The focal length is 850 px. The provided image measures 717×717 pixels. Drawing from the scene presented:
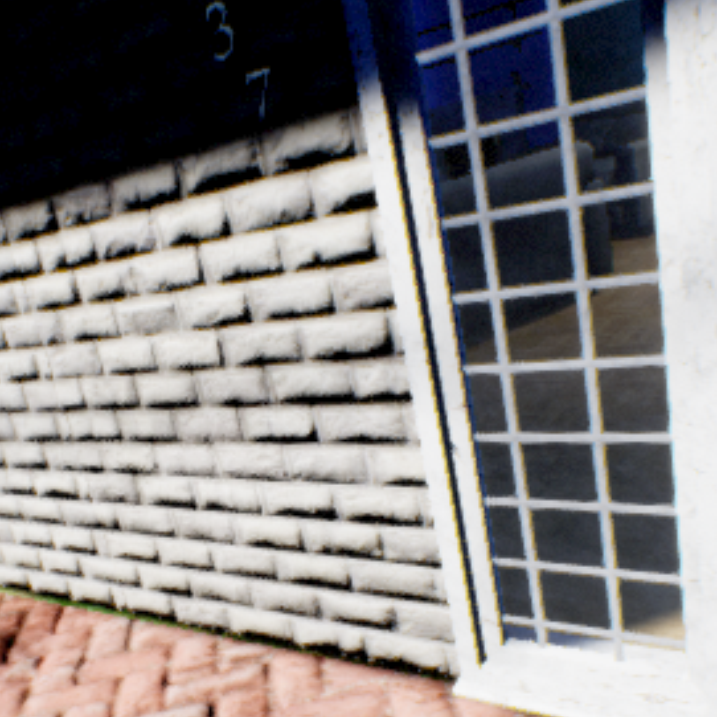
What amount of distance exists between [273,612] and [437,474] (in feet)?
2.73

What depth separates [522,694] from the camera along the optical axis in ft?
7.30

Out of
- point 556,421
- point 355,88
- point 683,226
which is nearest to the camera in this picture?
point 683,226

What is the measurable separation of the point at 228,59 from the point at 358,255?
55 centimetres

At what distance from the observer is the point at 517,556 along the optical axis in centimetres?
295

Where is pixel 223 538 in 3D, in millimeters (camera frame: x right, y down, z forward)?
(-434, 579, 2628)

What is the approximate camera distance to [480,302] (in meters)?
5.62

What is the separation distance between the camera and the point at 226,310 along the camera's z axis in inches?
91.9

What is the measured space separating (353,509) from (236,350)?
1.79ft

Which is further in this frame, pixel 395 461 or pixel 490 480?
pixel 490 480

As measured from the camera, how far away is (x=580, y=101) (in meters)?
11.7

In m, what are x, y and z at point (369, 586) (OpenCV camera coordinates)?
(0.02, 0.65, 2.40)

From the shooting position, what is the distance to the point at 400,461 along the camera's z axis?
2.22 metres

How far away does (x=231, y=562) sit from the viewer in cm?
264

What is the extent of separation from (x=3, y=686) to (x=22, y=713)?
0.23 metres

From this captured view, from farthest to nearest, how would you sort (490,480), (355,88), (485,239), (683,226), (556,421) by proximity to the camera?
(485,239) → (556,421) → (490,480) → (355,88) → (683,226)

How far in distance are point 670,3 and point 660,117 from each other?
0.19m

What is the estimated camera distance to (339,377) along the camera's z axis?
2.22 m

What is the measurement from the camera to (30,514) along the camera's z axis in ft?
10.3

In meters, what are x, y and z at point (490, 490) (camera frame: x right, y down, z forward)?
(0.50, 0.55, 3.51)

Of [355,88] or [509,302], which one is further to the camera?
[509,302]

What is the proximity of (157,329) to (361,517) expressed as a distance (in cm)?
81

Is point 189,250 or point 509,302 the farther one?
point 509,302
